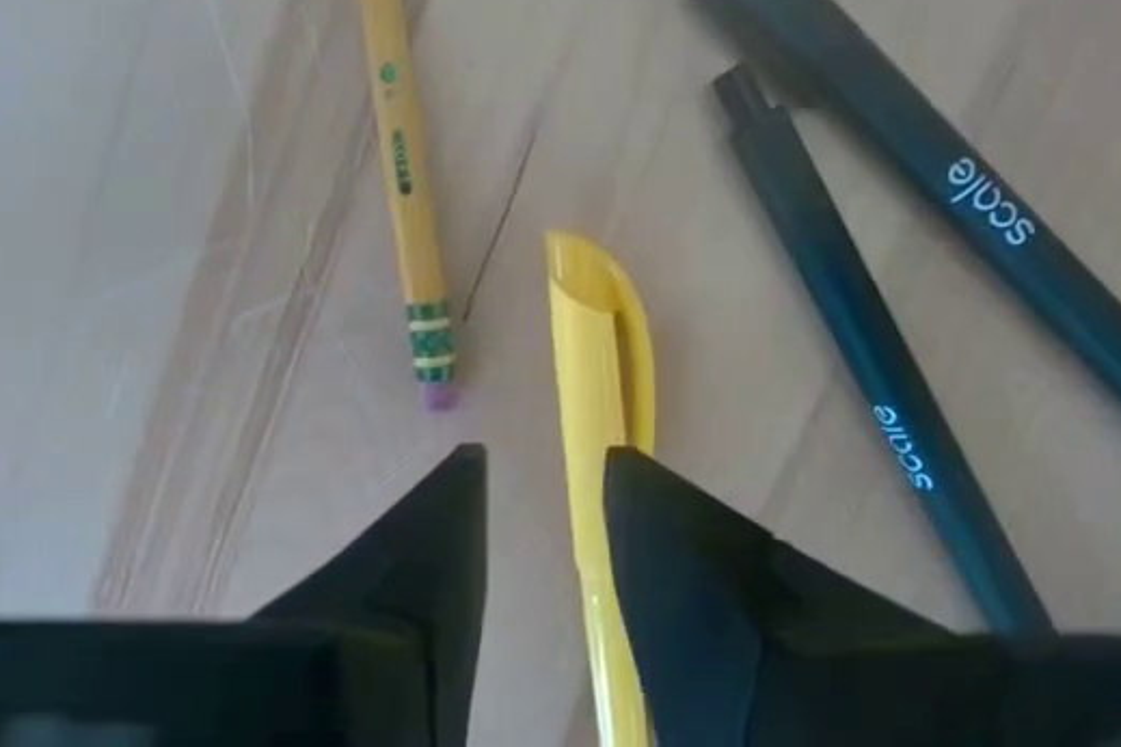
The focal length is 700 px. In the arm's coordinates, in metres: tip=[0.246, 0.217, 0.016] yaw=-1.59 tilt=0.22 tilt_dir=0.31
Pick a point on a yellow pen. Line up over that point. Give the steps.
Yellow pen: at (595, 381)
Going straight down, the gripper lands at: (545, 442)
Offset right in the picture: about 0.008 m
Offset up in the picture: about 0.013 m
Picture right, in the arm's axes = (cos(yaw), sin(yaw)) = (cos(-1.59), sin(-1.59)) = (-0.019, -1.000)
Picture up, in the arm's axes = (-sin(yaw), cos(yaw)) = (1.000, -0.019)
Move = offset right * picture right + offset up * picture up = 0.008 * (-0.019, -1.000) + 0.013 * (1.000, -0.019) = (0.013, -0.008) m
New position = tip + move = (0.246, 0.217) + (0.013, -0.008) = (0.259, 0.209) m
Length of the move = sqrt(0.013^2 + (-0.008)^2) = 0.015 m
Lined up before the move (within 0.02 m)? 0.015 < 0.02, so yes
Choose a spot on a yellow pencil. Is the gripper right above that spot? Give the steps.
Yellow pencil: at (400, 167)
Going straight down, the gripper lands at: (545, 442)
Offset right in the picture: about -0.026 m
Offset up in the picture: about 0.049 m
Picture right, in the arm's axes = (cos(yaw), sin(yaw)) = (cos(-1.59), sin(-1.59)) = (-0.019, -1.000)
Picture up, in the arm's axes = (-sin(yaw), cos(yaw)) = (1.000, -0.019)
Move = offset right * picture right + offset up * picture up = -0.026 * (-0.019, -1.000) + 0.049 * (1.000, -0.019) = (0.049, 0.025) m
New position = tip + move = (0.246, 0.217) + (0.049, 0.025) = (0.295, 0.242) m
Length of the move = sqrt(0.049^2 + 0.025^2) = 0.055 m
Lined up (within 0.02 m)? 0.055 >= 0.02, so no
